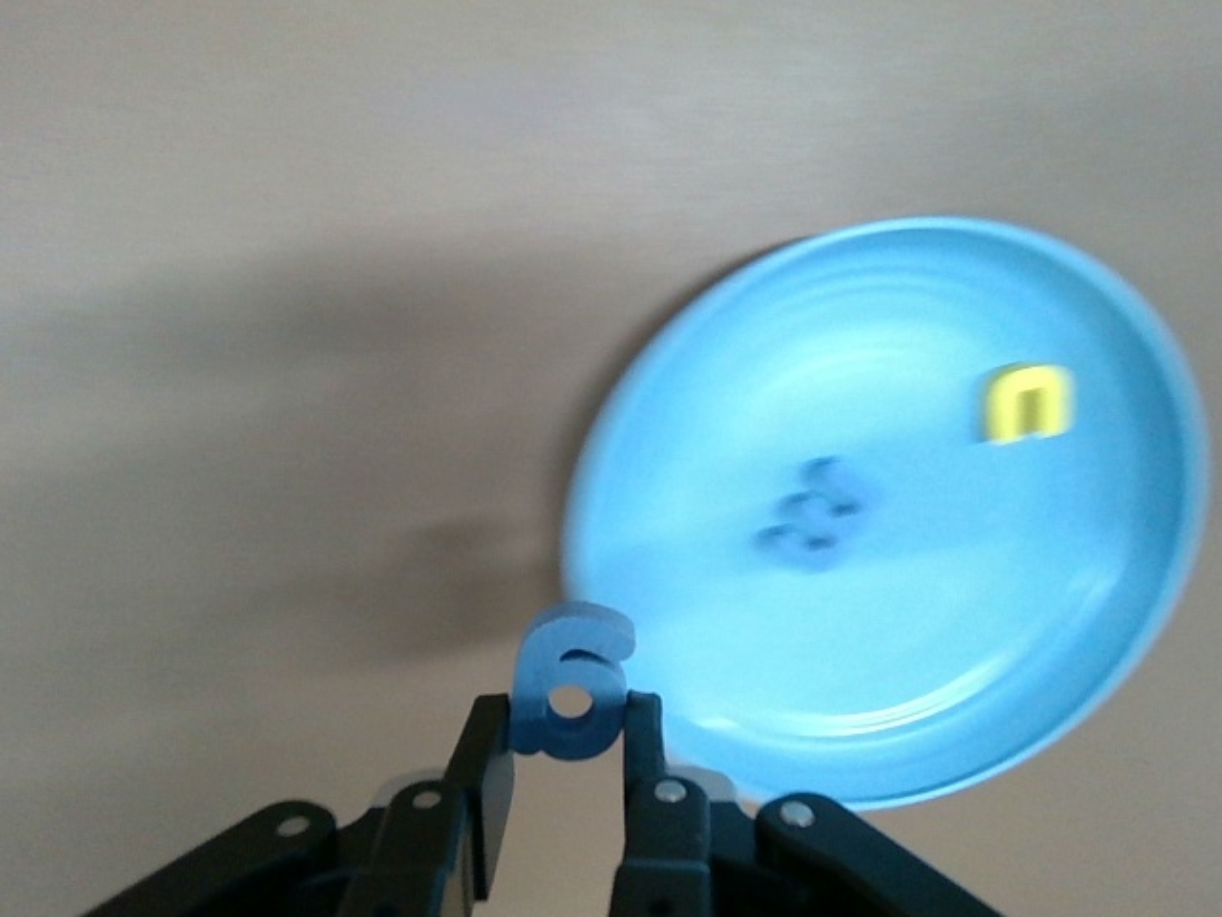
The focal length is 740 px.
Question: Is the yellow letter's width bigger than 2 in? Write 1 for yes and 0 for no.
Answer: 0

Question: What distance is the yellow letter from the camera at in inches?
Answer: 9.2 in

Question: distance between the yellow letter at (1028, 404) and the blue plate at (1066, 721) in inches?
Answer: 4.3 in

